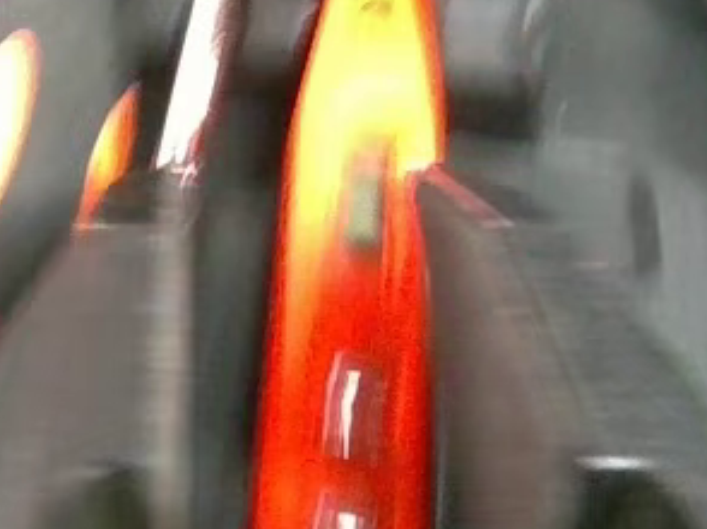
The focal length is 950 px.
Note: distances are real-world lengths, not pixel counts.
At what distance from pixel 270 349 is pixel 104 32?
46mm

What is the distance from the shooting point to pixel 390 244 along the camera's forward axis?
9.5 cm

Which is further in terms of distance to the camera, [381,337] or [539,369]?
[381,337]

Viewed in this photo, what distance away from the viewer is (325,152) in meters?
0.099

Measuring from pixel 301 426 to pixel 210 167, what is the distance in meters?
0.039

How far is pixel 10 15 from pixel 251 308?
0.045 meters

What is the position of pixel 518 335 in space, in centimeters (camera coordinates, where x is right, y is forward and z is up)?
(1.2, 7.3, -0.5)

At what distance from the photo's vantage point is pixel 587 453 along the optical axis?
0.211 ft

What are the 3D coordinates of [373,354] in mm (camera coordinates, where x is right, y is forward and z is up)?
(2, 90, -8)

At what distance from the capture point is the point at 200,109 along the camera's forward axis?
115mm

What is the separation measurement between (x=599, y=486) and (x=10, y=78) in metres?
0.073

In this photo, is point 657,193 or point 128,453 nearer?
point 128,453

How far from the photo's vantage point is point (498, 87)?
123 millimetres

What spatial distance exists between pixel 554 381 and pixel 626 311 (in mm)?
10

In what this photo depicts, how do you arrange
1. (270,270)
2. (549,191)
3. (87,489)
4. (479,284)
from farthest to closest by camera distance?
(549,191)
(270,270)
(479,284)
(87,489)

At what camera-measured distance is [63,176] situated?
9.9cm

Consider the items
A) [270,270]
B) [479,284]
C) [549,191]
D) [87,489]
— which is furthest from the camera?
[549,191]

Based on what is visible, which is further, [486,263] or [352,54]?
[352,54]

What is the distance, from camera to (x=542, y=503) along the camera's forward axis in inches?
2.62

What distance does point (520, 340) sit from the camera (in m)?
0.073

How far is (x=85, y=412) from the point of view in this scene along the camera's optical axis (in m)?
0.063

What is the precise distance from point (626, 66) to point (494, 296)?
0.247 feet

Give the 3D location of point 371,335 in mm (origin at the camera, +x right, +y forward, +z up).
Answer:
(1, 90, -6)
